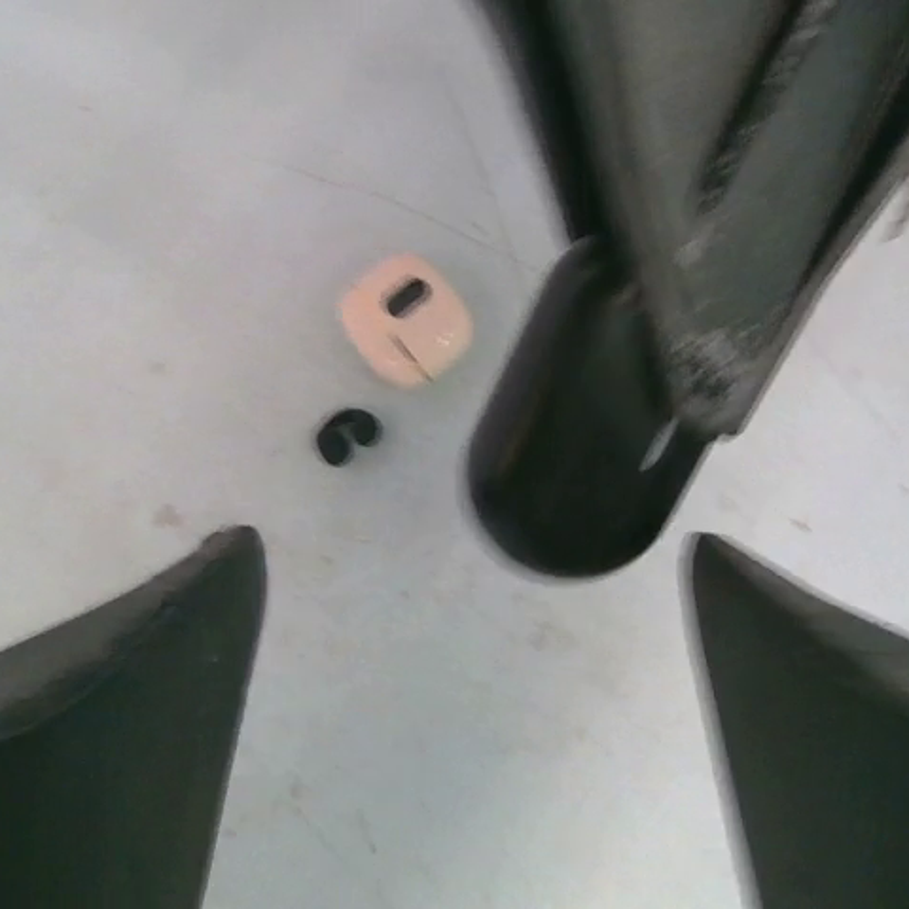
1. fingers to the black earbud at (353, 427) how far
7.4 in
